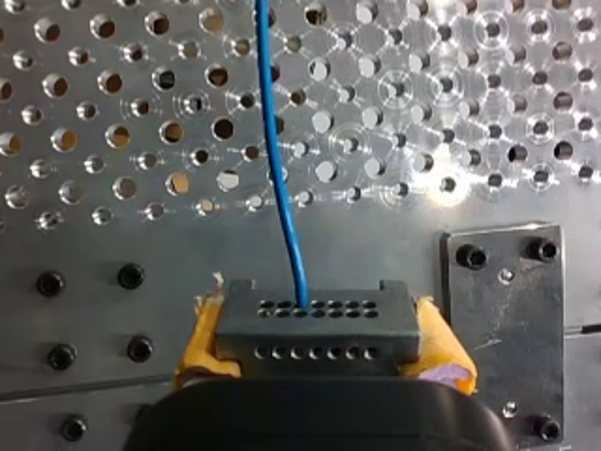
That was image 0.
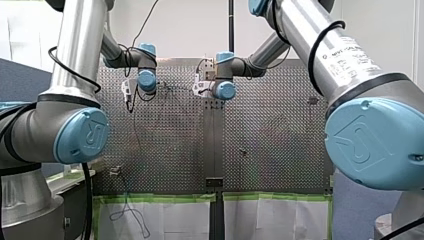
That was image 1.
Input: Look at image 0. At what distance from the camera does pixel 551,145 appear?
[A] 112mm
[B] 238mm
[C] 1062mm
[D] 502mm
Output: B
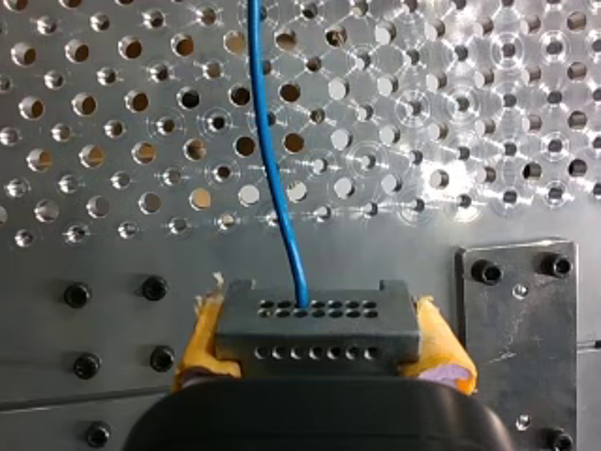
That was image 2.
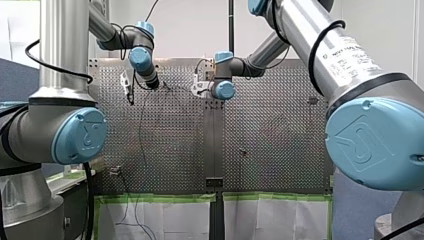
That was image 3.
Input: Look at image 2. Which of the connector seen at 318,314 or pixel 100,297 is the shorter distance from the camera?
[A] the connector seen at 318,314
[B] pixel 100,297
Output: A
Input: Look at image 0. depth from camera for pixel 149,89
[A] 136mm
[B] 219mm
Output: B
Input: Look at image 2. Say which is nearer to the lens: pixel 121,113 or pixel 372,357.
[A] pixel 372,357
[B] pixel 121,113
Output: A
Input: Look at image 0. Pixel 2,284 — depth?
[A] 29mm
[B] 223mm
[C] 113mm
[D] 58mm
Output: B
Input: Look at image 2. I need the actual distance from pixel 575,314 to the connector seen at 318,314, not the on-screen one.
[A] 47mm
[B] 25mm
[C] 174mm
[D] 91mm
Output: C
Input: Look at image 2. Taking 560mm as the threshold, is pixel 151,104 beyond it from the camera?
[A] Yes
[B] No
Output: B
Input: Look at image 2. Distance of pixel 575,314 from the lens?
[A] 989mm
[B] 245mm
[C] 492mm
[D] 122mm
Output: B
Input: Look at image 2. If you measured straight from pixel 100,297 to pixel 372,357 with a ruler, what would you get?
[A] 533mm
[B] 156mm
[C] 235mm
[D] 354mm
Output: B
